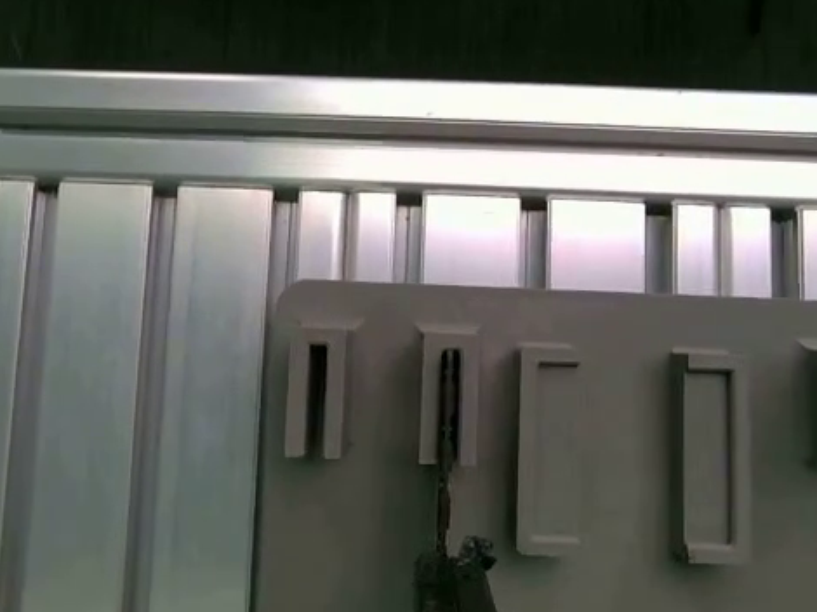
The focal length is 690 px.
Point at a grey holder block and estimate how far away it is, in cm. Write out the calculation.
Location: (713, 491)
Endpoints: (710, 350), (710, 564)
Size in the image = 564 - 350 = 214 px
Physical size: about 5.9 cm
Distance = focal length * physical size / size in the image = 690 * 5.9 / 214 = 19.0 cm
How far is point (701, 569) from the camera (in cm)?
20.2
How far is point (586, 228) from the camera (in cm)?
21.6
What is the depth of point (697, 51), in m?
1.039
